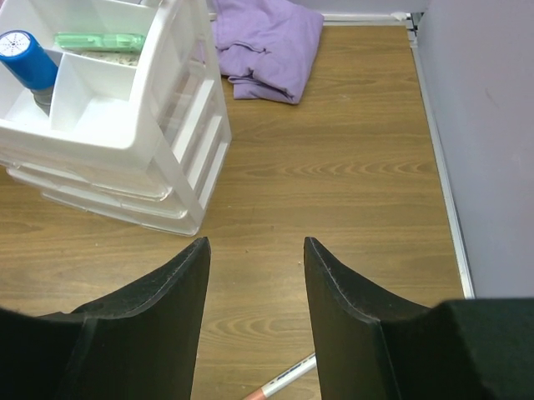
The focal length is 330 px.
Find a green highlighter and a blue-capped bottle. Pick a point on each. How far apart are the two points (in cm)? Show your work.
Green highlighter: at (100, 40), depth ≈ 26.9 cm
Blue-capped bottle: at (25, 57), depth ≈ 21.8 cm
Difference across the image ≈ 4.4 cm
Depth difference = 26.9 − 21.8 = 5.1 cm
Total distance = √(difference across the image² + depth difference²) = √(4.4² + 5.1²) = 6.7 cm
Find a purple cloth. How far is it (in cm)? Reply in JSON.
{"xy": [267, 42], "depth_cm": 53.1}
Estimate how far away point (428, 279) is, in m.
0.422
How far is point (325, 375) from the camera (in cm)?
9.5
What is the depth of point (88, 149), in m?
0.245
